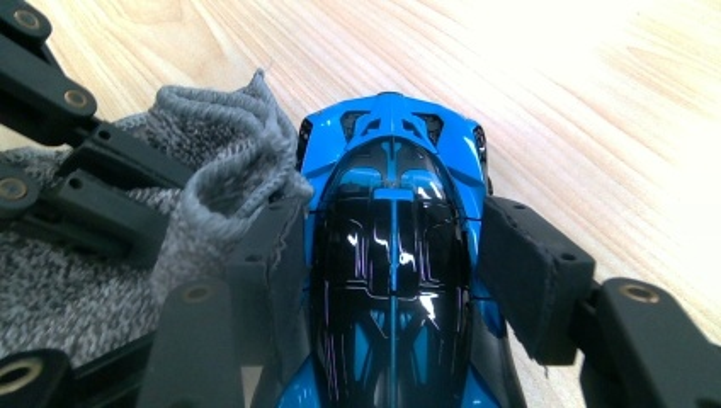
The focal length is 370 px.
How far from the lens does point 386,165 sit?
12.4 centimetres

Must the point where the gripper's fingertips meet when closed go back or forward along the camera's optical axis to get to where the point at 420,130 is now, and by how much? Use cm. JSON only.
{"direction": "forward", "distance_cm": 2.3}

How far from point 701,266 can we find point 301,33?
0.203 metres

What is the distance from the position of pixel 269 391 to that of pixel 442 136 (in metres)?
0.097

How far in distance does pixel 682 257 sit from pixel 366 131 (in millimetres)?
121

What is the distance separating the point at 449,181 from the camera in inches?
4.69

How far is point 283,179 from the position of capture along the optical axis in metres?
0.098

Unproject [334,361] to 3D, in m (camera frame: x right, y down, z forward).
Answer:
(-0.006, 0.038, 0.088)

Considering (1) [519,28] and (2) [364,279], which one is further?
(1) [519,28]

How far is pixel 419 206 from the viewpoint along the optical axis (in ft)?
0.340

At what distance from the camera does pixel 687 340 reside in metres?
0.052

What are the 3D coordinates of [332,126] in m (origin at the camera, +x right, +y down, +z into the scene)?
(-0.010, -0.028, 0.135)

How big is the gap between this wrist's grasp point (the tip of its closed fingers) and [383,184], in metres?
0.014

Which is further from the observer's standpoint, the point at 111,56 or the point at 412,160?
the point at 111,56

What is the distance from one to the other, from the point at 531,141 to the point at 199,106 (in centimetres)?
13.2

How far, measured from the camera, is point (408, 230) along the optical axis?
0.325 ft

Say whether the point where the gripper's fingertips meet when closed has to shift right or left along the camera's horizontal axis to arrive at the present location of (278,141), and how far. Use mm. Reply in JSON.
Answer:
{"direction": "left", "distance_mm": 35}

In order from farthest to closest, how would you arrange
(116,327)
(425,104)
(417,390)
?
(425,104) > (116,327) > (417,390)

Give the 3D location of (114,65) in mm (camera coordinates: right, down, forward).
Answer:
(-128, -72, 191)

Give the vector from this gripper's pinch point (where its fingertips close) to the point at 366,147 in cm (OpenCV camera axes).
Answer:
(-0.7, -2.6, 1.7)

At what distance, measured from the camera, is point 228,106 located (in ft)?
0.410

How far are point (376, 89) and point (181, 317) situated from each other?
0.148 metres

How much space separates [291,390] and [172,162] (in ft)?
0.234

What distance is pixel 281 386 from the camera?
0.077 m

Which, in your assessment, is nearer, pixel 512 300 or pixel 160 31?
pixel 512 300

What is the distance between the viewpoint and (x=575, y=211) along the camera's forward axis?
0.461ft

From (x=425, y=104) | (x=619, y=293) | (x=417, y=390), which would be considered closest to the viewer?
(x=619, y=293)
